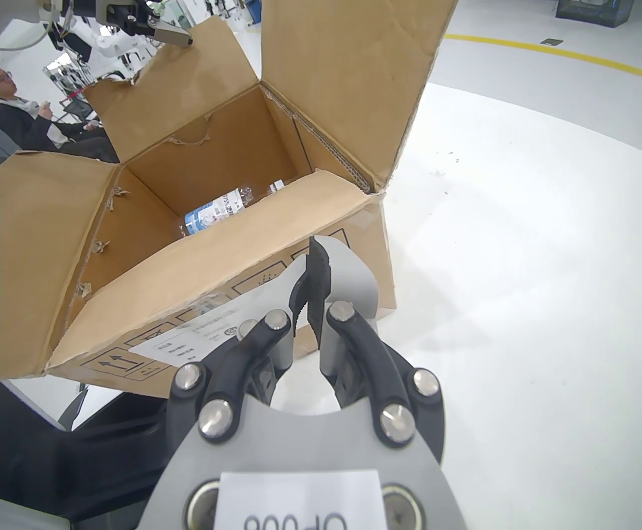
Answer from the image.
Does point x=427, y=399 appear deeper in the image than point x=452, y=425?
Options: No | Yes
No
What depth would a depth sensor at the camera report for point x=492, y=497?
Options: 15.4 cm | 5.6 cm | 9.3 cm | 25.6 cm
15.4 cm
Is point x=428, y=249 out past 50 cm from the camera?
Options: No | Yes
No
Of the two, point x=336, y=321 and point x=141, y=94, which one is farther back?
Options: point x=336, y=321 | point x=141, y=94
point x=141, y=94
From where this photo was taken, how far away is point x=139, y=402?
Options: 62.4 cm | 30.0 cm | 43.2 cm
62.4 cm
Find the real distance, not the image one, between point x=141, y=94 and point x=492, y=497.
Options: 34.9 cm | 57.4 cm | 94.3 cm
57.4 cm
